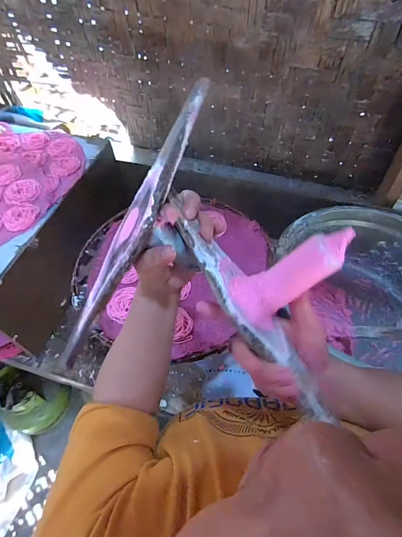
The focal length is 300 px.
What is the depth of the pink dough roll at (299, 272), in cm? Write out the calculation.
Opposite edges: (244, 316), (350, 227)
True size ≈ 11.9 cm
Apparent size = √((350 - 244)² + (316 - 227)²) = 138 px
Distance from the camera = focal length × true size / apparent size = 300 × 11.9 / 138 = 25.9 cm
